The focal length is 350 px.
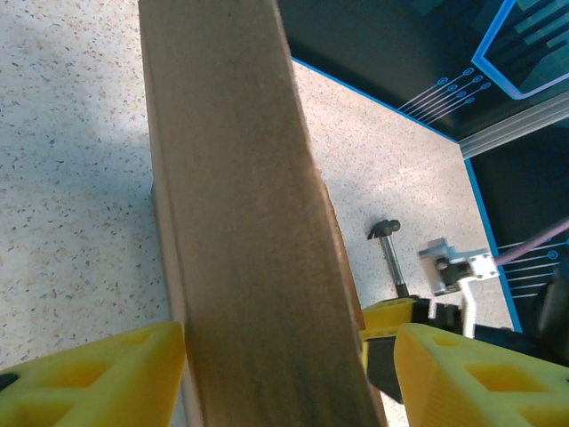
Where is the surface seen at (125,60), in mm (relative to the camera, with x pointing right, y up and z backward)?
(-149, 143, -322)

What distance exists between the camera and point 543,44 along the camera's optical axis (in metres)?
0.56

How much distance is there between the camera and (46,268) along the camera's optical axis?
23.3cm

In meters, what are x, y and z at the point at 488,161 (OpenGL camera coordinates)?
(0.488, 0.123, -0.821)

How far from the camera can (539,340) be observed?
256 millimetres

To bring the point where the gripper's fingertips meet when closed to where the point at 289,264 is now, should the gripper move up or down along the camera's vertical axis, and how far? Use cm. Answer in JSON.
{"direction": "up", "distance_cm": 2.5}

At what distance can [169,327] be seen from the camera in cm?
8.4

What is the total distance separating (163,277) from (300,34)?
380mm

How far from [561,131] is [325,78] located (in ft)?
1.80

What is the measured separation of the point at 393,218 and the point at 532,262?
42.4 centimetres

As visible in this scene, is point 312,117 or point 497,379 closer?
point 497,379

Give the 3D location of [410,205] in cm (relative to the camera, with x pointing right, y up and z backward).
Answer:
(20.9, 1.3, -57.5)

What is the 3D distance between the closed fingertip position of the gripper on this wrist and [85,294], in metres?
0.21

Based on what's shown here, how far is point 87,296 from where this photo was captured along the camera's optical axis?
244 mm

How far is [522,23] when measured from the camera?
20.09 inches

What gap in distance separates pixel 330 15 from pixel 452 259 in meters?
0.36

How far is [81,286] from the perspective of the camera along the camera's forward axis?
0.24 m

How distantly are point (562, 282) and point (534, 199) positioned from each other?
0.62 metres

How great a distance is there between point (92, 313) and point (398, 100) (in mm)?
615

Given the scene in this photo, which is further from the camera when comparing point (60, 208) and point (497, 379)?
point (60, 208)

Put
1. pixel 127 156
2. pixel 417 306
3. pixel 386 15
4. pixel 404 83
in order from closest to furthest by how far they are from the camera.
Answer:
pixel 127 156, pixel 417 306, pixel 386 15, pixel 404 83

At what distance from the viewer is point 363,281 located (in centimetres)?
43.8

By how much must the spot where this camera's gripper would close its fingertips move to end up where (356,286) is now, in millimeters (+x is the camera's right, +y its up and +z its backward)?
(88, -57, -335)

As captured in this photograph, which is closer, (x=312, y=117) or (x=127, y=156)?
(x=127, y=156)

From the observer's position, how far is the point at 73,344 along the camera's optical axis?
0.23 meters

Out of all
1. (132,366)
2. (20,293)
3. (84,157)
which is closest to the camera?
(132,366)

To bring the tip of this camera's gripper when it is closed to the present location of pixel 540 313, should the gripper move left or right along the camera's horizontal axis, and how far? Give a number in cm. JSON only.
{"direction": "right", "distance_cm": 18.9}
